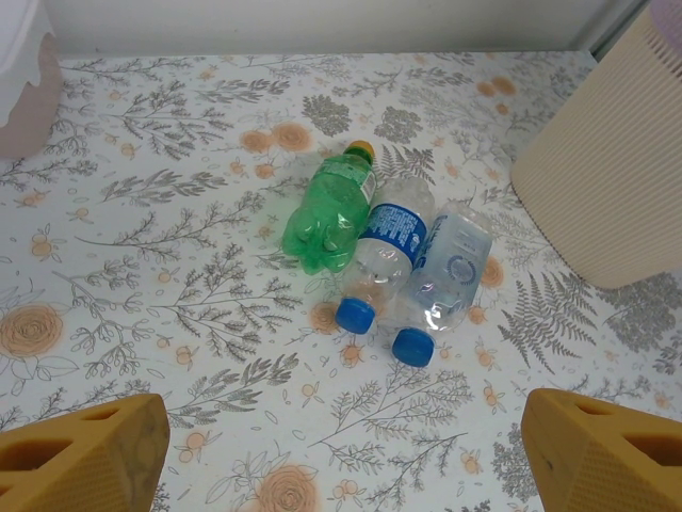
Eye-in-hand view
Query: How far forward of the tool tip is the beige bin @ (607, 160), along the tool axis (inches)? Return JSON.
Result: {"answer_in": 13.1}
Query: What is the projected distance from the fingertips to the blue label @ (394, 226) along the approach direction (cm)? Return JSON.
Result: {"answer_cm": 27.1}
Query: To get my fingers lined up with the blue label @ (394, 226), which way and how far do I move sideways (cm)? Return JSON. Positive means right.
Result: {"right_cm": 4.5}
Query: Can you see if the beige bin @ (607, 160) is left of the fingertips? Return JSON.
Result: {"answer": false}
